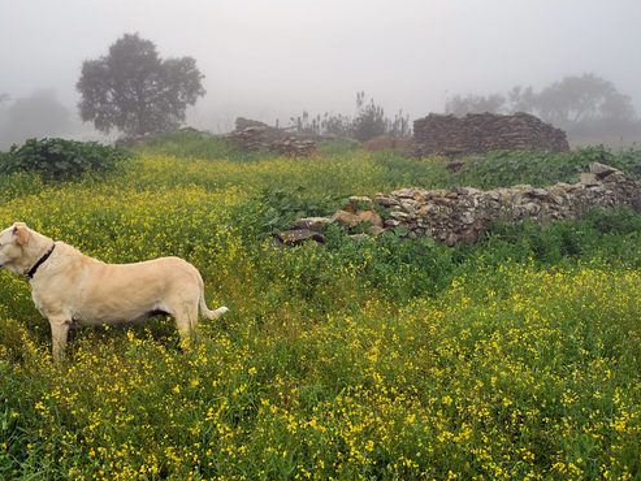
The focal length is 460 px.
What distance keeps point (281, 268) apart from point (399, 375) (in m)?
2.62

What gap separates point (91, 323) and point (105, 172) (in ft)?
33.3

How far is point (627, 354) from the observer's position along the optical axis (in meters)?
5.00

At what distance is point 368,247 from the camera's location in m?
7.15

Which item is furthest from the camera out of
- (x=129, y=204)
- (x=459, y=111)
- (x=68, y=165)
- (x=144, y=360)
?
(x=459, y=111)

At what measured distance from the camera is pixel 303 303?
17.8 ft

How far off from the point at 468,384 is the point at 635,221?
383 inches

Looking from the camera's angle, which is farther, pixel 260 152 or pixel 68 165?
pixel 260 152

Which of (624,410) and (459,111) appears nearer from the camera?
(624,410)

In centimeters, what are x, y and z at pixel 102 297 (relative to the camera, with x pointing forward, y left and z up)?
(401, 198, -51)

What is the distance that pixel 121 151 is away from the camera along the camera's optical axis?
1452 centimetres

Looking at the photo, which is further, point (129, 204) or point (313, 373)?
point (129, 204)

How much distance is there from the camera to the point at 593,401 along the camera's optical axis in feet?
13.4

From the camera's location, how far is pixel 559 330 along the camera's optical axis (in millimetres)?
5202

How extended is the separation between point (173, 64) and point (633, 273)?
3903 cm

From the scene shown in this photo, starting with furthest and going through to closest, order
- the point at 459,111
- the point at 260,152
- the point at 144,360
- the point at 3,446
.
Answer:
the point at 459,111 → the point at 260,152 → the point at 144,360 → the point at 3,446

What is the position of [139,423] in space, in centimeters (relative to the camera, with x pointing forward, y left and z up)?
(324, 129, -129)

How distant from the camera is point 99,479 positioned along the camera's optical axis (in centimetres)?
272

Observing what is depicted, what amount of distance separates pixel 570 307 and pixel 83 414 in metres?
5.32

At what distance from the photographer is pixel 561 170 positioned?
1557 cm

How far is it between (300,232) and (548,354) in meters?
3.68

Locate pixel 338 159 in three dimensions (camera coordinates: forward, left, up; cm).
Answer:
(2029, -71, 360)

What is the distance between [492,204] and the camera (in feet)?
32.5
